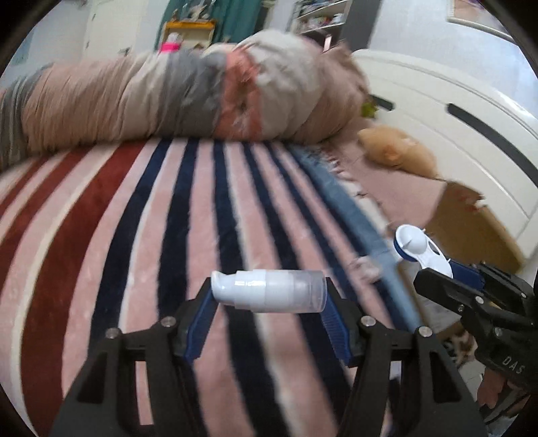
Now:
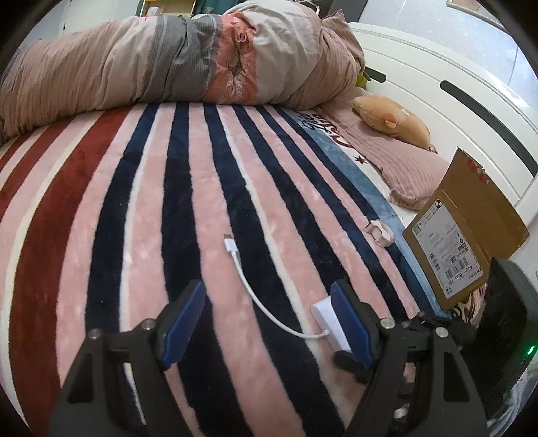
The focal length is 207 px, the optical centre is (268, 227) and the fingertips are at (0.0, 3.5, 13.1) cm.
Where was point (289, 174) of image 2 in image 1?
[282, 213]
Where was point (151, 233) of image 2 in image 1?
[151, 262]
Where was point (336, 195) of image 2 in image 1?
[325, 234]
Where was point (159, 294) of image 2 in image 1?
[150, 312]
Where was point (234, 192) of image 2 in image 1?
[227, 229]
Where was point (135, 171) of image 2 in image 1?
[144, 205]
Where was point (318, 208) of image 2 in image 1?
[304, 247]
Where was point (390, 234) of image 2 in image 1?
[377, 271]
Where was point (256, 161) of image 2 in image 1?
[252, 200]
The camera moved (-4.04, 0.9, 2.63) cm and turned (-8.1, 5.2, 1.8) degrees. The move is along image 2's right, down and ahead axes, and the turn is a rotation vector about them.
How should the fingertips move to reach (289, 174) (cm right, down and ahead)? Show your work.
Same point in image 1: (282, 213)
Lens distortion: small
With the camera's turn undone = (282, 213) rotated by (8.1, -5.2, -1.8) degrees = (262, 183)
Shift in x = 262 - 289 = -27 px
Pixels from centre = 262 - 268 = -6 px
Depth = (focal length · move right - pixels from centre · move ahead) / shift = (207 · (-4.04) - (-6) · 2.63) / (-27) = (-836.28 - (-15.78)) / (-27) = -820.5 / (-27) = 30.4 cm
Right of the camera ≈ 3.2 cm
Down from the camera ≈ -8.0 cm
Offset = (right, down, depth) - fingertips = (3.2, -8.0, 30.4) - (0.0, 3.5, 13.1) = (3.2, -11.5, 17.3) cm
Between the fingers? no
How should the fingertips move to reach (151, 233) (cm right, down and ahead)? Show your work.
Same point in image 1: (151, 262)
Lens distortion: too large to triangulate
Estimated depth ≈ 16.7 cm
Right of the camera ≈ -10.7 cm
Down from the camera ≈ 0.6 cm
Offset = (right, down, depth) - fingertips = (-10.7, 0.6, 16.7) - (0.0, 3.5, 13.1) = (-10.7, -2.9, 3.6) cm
Between the fingers? no
